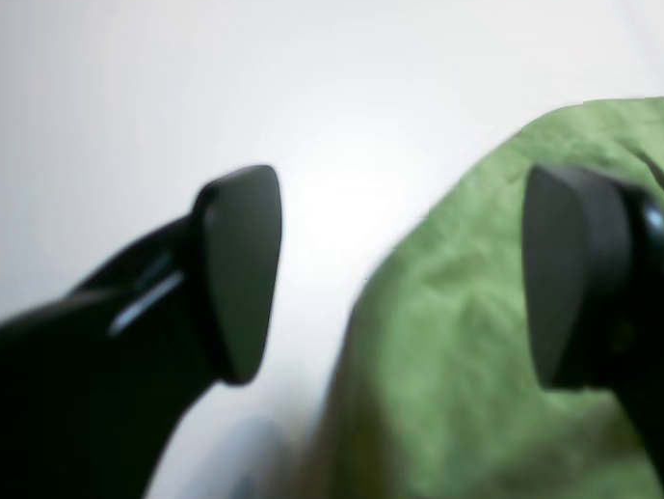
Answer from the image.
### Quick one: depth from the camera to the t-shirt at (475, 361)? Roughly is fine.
Approximately 20 centimeters.

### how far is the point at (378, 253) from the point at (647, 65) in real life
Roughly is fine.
About 22 centimeters apart.

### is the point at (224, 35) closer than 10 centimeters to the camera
no

